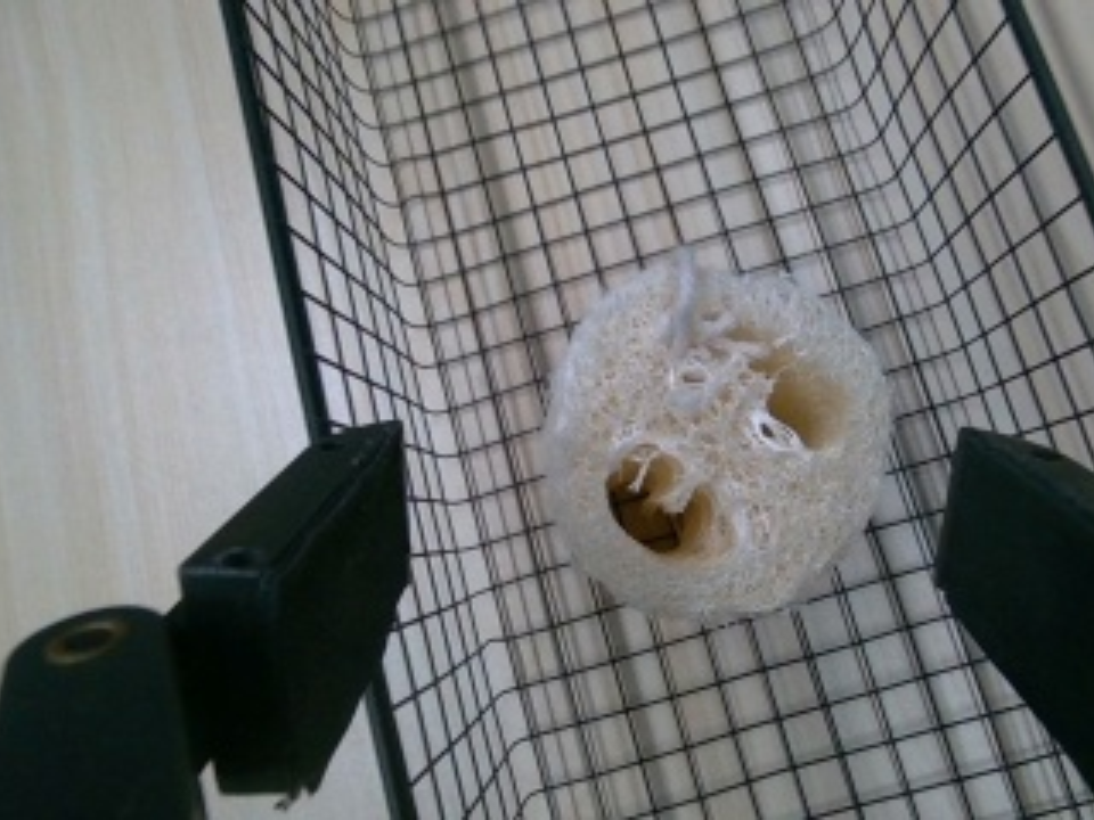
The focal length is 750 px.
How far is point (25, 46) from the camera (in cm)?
24.5
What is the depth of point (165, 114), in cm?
23.7
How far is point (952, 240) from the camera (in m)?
0.21
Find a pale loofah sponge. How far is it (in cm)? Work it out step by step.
Position in the image: (716, 435)
Edge pixels: (664, 612), (760, 276)
Size in pixels = √((760 − 664)² + (612 − 276)²) = 349 px
True size ≈ 5.8 cm
Distance = focal length × true size / size in pixels = 750 × 5.8 / 349 = 12.5 cm
